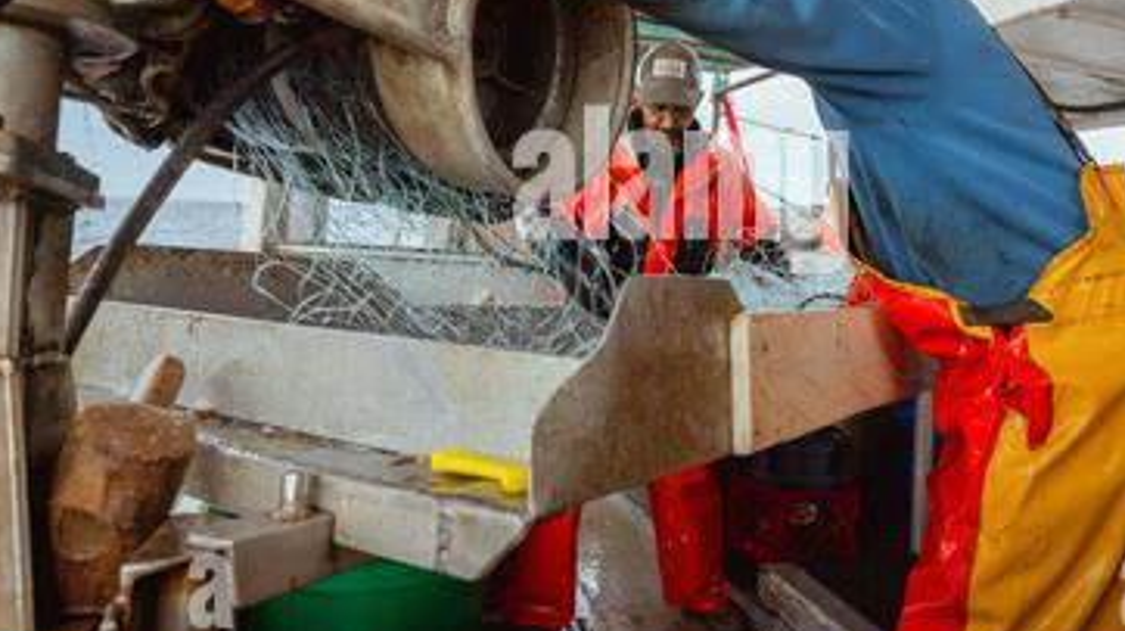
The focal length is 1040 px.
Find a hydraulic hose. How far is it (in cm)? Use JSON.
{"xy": [178, 169], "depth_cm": 114.0}
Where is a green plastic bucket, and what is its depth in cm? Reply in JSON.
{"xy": [365, 620], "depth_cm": 127.7}
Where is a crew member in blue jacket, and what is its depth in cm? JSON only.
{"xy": [921, 216], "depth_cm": 157.0}
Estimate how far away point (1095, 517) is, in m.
1.450
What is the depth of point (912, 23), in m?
1.452
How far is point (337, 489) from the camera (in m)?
1.011
